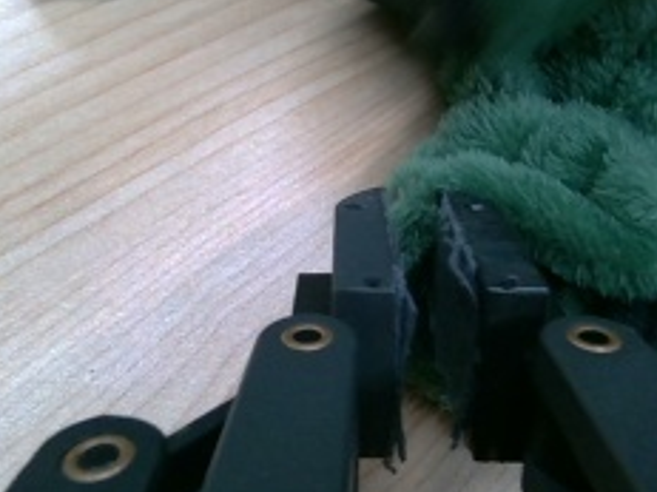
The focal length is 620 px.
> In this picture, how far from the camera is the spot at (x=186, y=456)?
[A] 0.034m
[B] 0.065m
B
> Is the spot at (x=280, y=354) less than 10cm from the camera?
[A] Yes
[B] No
A
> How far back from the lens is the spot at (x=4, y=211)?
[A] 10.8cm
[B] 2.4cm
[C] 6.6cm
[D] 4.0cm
A
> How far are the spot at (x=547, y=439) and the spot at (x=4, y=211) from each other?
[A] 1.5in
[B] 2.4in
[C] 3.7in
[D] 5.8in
C
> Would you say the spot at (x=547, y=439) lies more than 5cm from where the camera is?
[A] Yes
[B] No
A
